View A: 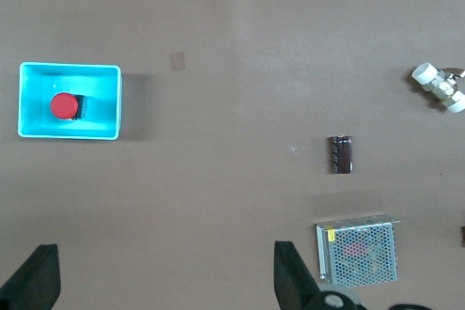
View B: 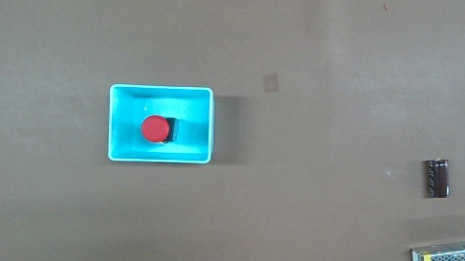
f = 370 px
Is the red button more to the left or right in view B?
Left.

